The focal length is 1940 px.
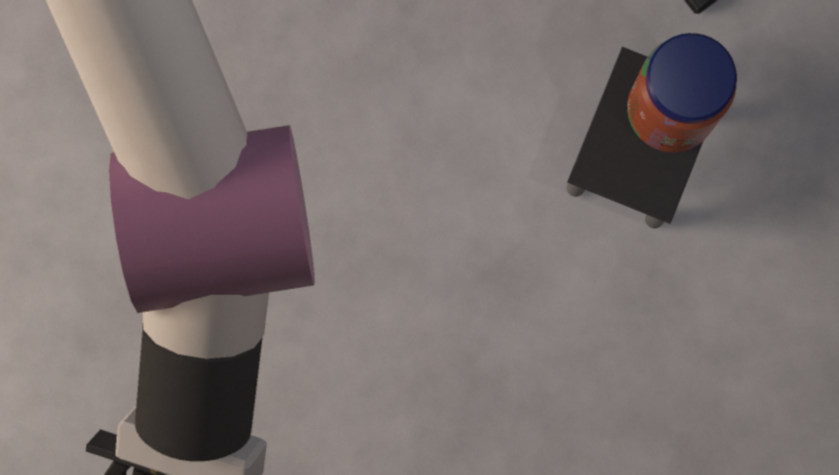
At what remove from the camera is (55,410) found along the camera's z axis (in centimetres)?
146.8

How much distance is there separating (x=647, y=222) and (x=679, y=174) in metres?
0.072

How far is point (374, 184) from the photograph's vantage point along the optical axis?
1.491 metres

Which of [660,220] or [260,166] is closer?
[260,166]

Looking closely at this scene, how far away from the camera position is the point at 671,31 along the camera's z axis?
1506 mm

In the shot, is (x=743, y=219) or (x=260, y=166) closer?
(x=260, y=166)

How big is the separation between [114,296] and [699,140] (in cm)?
45.9

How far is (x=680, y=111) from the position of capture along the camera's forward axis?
130.7 cm

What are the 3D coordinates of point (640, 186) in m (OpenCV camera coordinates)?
(0.162, -0.037, 1.415)

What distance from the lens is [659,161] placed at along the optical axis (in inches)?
55.80

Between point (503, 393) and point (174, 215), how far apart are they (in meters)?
0.497

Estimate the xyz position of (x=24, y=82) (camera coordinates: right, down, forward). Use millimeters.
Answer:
(-307, -120, 1502)

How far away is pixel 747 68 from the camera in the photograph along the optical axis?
150.2cm

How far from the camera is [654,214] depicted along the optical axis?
4.633 ft

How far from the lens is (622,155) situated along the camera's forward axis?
4.652 ft

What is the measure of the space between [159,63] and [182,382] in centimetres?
19.2
